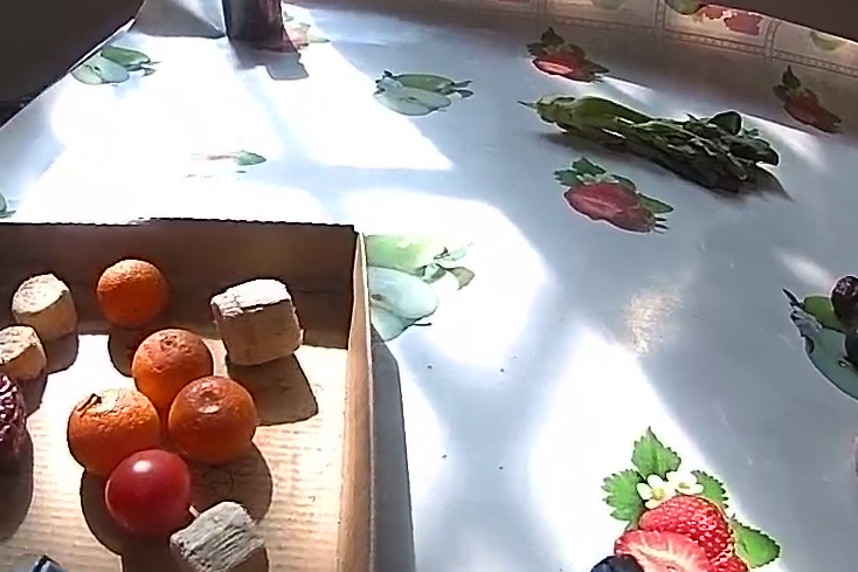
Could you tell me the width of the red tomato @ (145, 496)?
3.0cm

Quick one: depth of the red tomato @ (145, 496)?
23.3cm

